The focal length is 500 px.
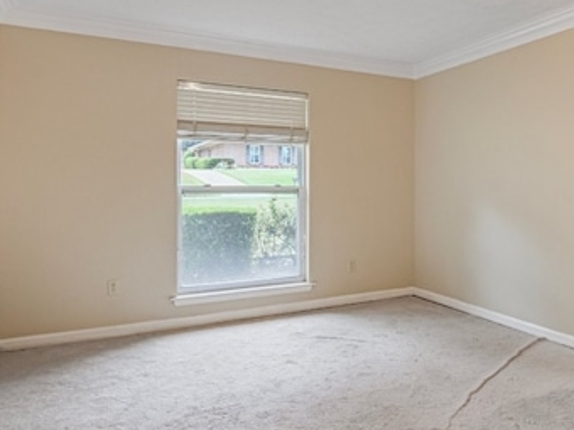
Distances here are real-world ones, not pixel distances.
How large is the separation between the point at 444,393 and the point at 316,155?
8.33 feet

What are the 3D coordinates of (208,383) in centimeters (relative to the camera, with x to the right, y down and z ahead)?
(-43, 97, 308)

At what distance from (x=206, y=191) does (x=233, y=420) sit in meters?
2.21

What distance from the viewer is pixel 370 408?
2.61 m

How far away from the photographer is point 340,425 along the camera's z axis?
2448 millimetres

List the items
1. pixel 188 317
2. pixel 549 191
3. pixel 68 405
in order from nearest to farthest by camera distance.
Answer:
1. pixel 68 405
2. pixel 549 191
3. pixel 188 317

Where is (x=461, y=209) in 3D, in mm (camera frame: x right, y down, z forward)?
(1587, -47, 4380)

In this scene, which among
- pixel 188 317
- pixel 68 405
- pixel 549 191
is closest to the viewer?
pixel 68 405

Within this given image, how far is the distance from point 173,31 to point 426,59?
7.54 feet

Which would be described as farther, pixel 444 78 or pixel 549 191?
pixel 444 78

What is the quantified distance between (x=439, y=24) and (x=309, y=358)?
259 centimetres

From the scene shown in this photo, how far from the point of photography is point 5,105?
377 centimetres

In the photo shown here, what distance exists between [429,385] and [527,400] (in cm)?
53

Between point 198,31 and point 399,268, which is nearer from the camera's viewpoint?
point 198,31

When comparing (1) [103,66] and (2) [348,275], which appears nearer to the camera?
(1) [103,66]

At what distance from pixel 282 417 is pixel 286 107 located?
2.79 meters

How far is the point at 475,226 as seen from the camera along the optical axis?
4220 millimetres

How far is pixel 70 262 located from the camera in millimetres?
3992

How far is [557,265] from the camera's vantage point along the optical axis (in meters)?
3.43

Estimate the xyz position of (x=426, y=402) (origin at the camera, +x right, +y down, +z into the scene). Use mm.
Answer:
(746, 987, 2639)

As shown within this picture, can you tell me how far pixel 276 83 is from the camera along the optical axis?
4479 mm

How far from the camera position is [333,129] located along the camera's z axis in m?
4.70

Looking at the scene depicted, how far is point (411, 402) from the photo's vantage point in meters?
2.65
